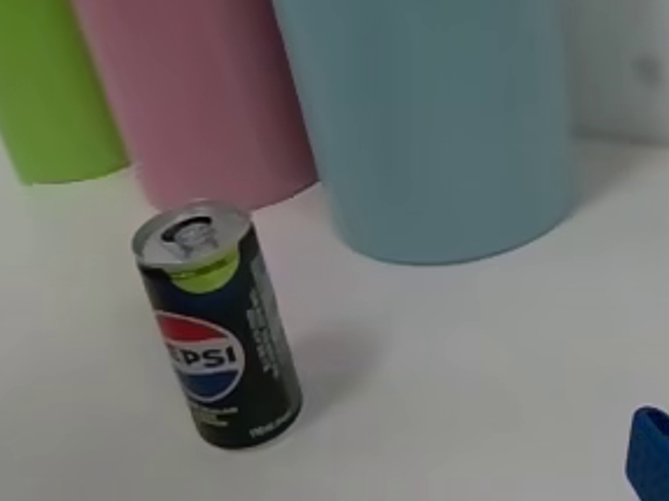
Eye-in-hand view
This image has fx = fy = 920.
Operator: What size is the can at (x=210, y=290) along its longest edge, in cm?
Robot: About 10.9 cm.
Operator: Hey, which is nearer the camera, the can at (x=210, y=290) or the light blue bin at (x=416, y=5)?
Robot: The can.
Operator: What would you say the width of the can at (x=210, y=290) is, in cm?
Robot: About 5.0 cm.
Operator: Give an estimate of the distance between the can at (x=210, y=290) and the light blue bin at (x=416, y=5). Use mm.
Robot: About 170 mm.
